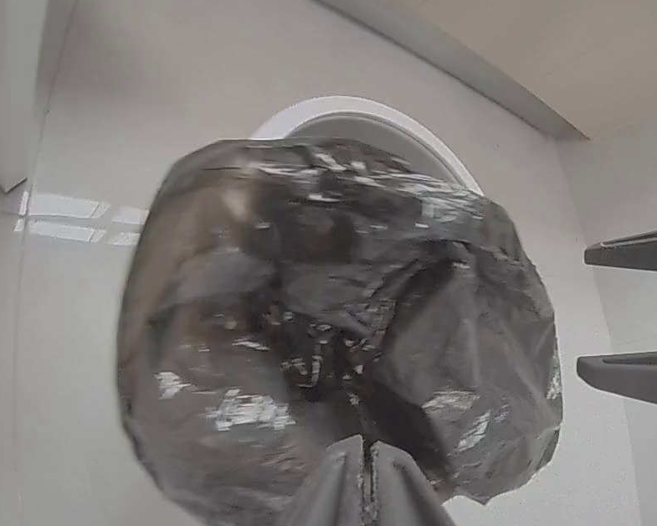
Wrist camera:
pixel (116,91) depth estimate ... 42 cm
pixel (32,384) z distance from camera ... 31 cm
pixel (77,462) z distance from camera ... 31 cm
depth to pixel (46,144) ... 36 cm
farther of pixel (536,30) and pixel (163,420) ... Pixel (536,30)
